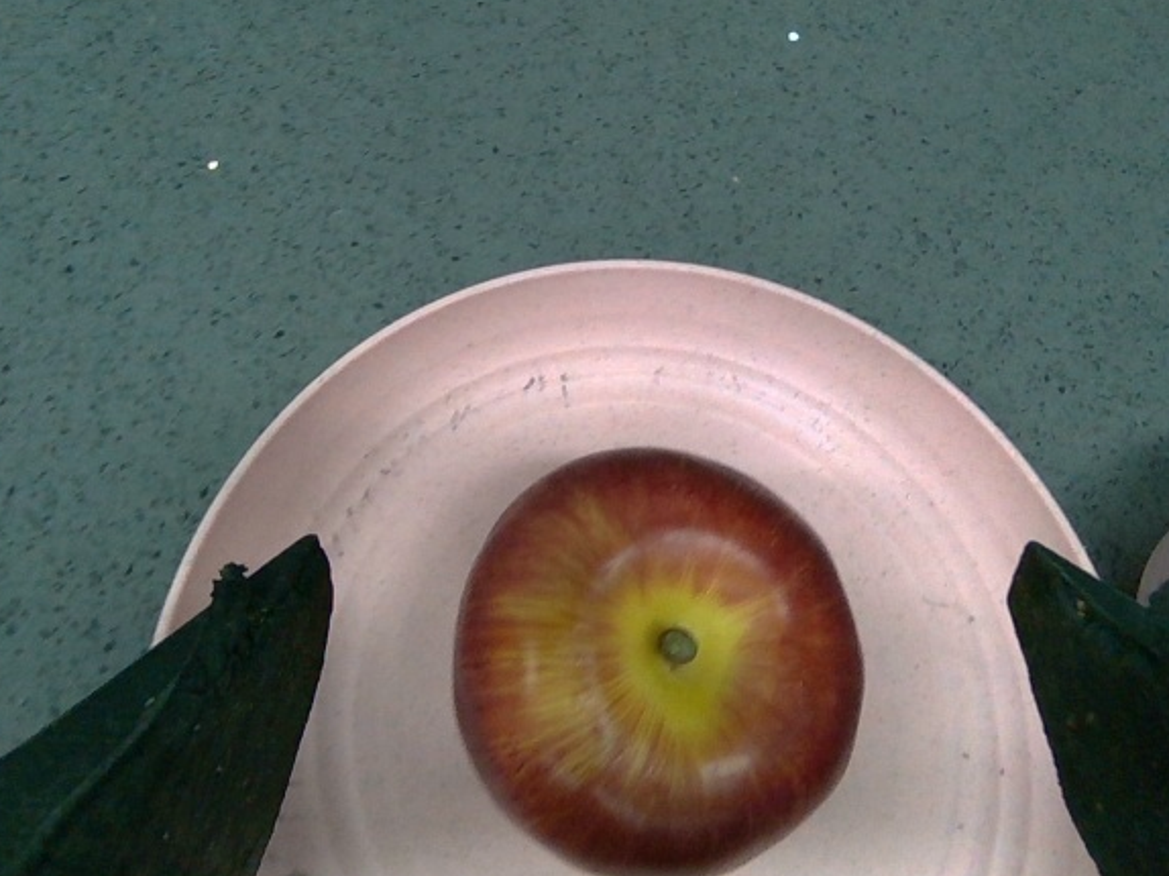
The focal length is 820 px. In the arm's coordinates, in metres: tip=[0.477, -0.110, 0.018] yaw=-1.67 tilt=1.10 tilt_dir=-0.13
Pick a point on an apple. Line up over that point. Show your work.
Apple: at (660, 665)
Spot straight below the gripper: (629, 656)
Offset right in the image ≈ 0.005 m
Offset up in the image ≈ 0.000 m
Image right, in the arm's axes = (cos(yaw), sin(yaw)) = (cos(-1.67), sin(-1.67)) = (-0.099, -0.995)
Image up, in the arm's axes = (-sin(yaw), cos(yaw)) = (0.995, -0.099)
Move = offset right × image right + offset up × image up = 0.005 × (-0.099, -0.995) + 0.000 × (0.995, -0.099) = (0.000, -0.005) m
Target = tip + move = (0.477, -0.110) + (0.000, -0.005) = (0.477, -0.115) m
Distance to move = √(0.000² + (-0.005)²) = 0.005 m
Lined up before moving (within 0.02 m)? 0.005 < 0.02, so yes
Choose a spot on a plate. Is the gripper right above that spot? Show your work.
Plate: at (550, 390)
Spot straight below the gripper: (629, 656)
Offset right in the image ≈ -0.014 m
Offset up in the image ≈ 0.088 m
Image right, in the arm's axes = (cos(yaw), sin(yaw)) = (cos(-1.67), sin(-1.67)) = (-0.099, -0.995)
Image up, in the arm's axes = (-sin(yaw), cos(yaw)) = (0.995, -0.099)
Move = offset right × image right + offset up × image up = -0.014 × (-0.099, -0.995) + 0.088 × (0.995, -0.099) = (0.089, 0.005) m
Target = tip + move = (0.477, -0.110) + (0.089, 0.005) = (0.566, -0.105) m
Distance to move = √(0.089² + 0.005²) = 0.089 m
Lined up (within 0.02 m)? 0.089 ≥ 0.02, so no
